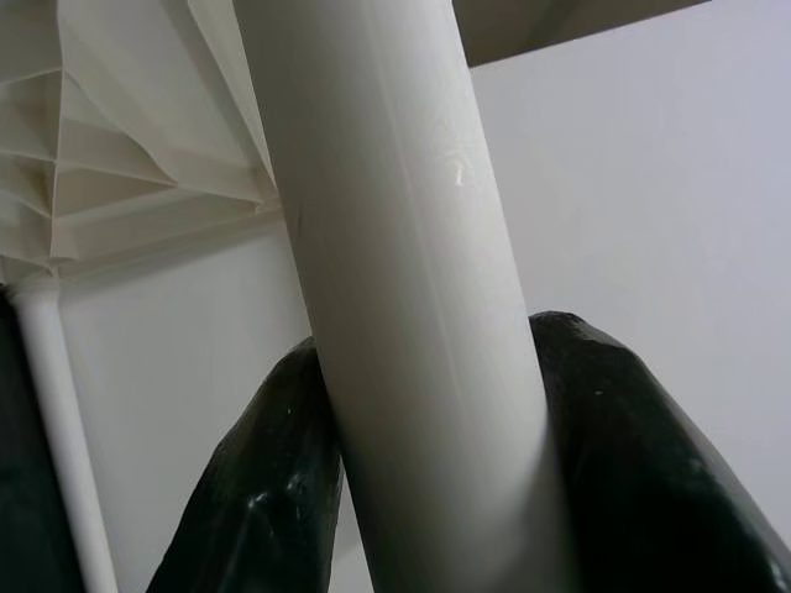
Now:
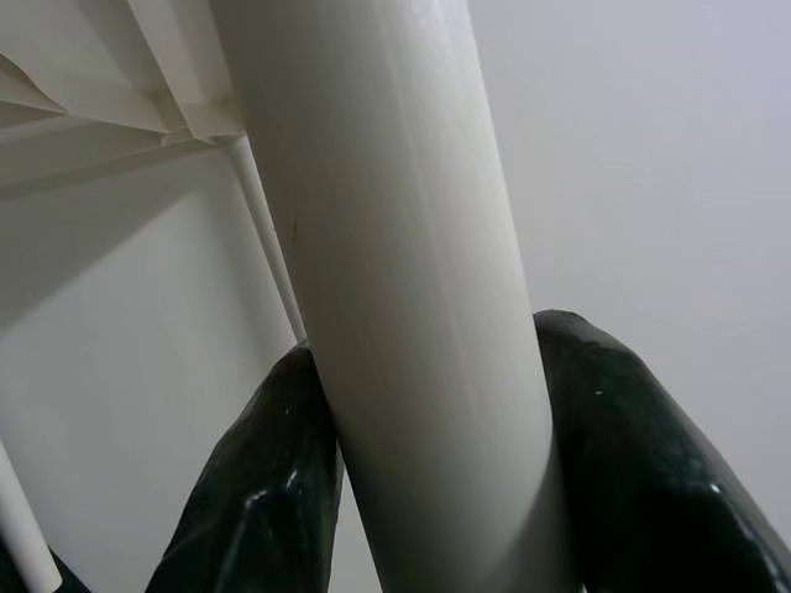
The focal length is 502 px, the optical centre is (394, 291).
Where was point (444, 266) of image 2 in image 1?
moved
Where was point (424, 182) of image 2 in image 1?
moved
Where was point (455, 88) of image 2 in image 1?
moved
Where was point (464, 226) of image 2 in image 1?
moved
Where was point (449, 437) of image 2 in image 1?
moved
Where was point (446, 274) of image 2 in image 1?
moved
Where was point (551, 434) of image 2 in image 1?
on the gripper
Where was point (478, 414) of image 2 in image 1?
moved
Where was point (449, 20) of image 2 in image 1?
moved
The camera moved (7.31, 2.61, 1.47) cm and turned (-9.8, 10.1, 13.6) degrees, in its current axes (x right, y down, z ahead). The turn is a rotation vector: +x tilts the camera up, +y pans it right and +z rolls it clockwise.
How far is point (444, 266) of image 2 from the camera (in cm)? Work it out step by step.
Match in image 1: it moved, so can't triangulate
Depth by eye ~ 6.0 cm
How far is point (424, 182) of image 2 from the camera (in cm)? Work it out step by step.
Match in image 1: it moved, so can't triangulate
Depth by eye ~ 5.9 cm
